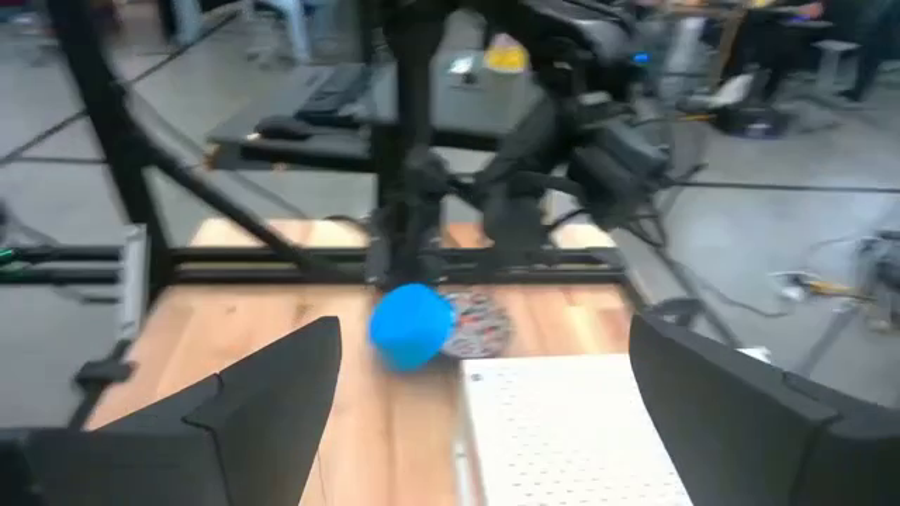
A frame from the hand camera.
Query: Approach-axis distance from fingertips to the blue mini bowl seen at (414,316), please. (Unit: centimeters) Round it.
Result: 40 centimeters
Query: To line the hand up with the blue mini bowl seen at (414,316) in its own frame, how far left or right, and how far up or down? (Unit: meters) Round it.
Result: 0.05 meters to the left and 0.21 meters down
